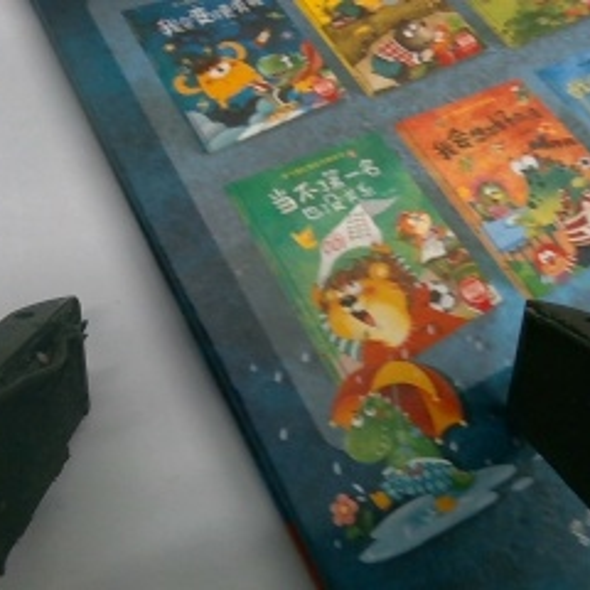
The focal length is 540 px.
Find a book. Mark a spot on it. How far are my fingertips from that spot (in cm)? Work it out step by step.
Where the fingertips would meet: pixel (295, 331), depth ~ 11.4 cm
Book: pixel (394, 40), depth ~ 14.9 cm
Ahead = object depth - fingertip depth = 14.9 - 11.4 = 3.5 cm
Right of the fingertips ~ 3.1 cm
Down from the fingertips ~ -7.9 cm
Distance = sqrt(ahead**2 + right**2 + down**2) = sqrt(3.5**2 + 3.1**2 + (-7.9)**2) = 9.2 cm
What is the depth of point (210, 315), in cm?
11.0
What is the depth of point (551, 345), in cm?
8.3
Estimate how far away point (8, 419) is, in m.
0.066
